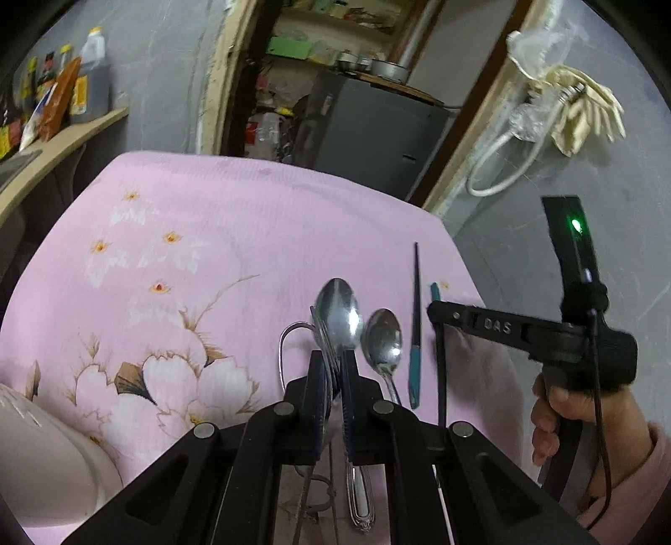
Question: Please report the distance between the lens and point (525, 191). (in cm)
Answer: about 52.5 cm

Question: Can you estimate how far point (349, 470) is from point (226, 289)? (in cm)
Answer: about 13.8 cm

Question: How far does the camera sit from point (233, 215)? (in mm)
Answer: about 206 mm

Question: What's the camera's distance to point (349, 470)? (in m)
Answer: about 0.118 m

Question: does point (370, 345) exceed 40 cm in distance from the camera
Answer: nope

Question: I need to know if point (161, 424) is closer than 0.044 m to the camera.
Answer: nope

